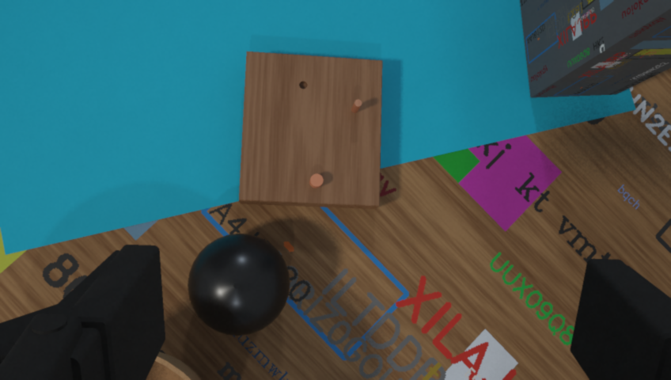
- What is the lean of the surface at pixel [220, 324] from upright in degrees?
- 37 degrees
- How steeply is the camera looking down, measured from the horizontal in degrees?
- 81 degrees
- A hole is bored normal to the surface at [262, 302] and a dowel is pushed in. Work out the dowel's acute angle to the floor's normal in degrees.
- 36 degrees
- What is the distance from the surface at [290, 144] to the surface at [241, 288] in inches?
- 4 inches
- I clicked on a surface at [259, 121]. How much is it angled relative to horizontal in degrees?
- 0 degrees
